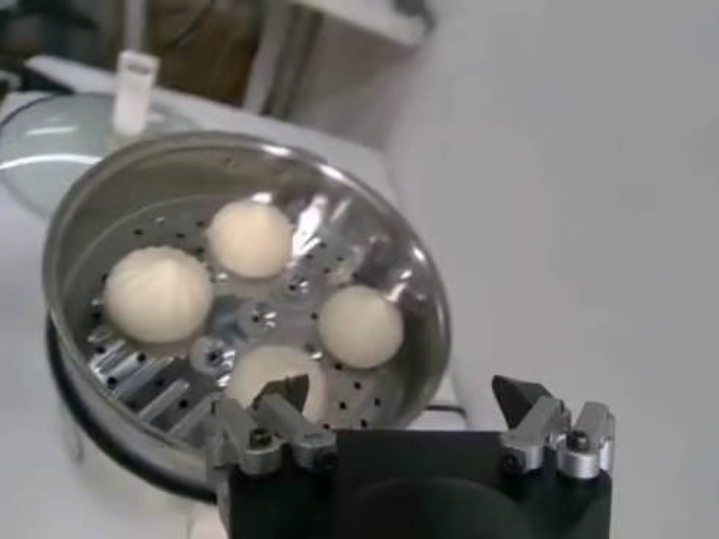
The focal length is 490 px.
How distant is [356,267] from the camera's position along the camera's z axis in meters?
0.488

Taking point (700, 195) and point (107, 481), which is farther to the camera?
point (107, 481)

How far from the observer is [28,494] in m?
0.400

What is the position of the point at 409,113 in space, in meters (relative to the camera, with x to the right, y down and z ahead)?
(0.094, -0.292, 0.909)

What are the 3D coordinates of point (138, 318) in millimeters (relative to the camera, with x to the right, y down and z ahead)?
(-154, 34, 343)

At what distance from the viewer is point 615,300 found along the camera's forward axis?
1.489 feet

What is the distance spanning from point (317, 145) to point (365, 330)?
59.9 cm

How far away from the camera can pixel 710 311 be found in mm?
373

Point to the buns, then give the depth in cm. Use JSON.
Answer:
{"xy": [251, 242], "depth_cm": 41.9}

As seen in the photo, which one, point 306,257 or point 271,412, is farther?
point 306,257

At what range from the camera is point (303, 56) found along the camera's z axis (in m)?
1.539

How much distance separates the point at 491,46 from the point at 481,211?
25.1 cm

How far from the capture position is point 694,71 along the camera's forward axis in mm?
414

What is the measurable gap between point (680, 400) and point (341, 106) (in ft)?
3.449

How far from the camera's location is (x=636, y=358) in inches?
16.73

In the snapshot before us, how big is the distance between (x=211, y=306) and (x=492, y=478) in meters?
0.309

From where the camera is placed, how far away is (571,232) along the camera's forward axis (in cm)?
51.6

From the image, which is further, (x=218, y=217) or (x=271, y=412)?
(x=218, y=217)
